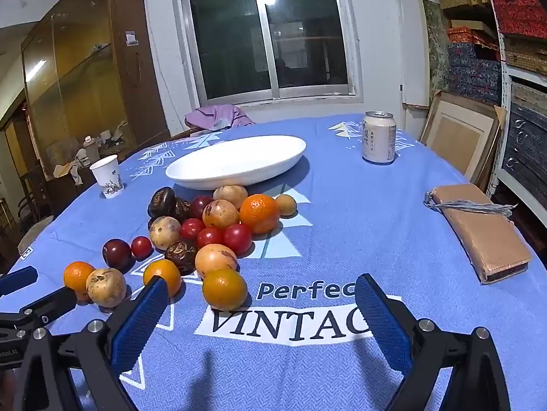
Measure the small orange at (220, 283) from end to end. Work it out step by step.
True size: about 3.9 cm
Endpoints: (210, 269), (237, 308)
Size in pixels = sqrt((237 - 210)^2 + (308 - 269)^2) = 47 px
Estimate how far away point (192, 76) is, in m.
1.42
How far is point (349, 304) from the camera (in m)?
0.17
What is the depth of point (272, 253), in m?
0.24
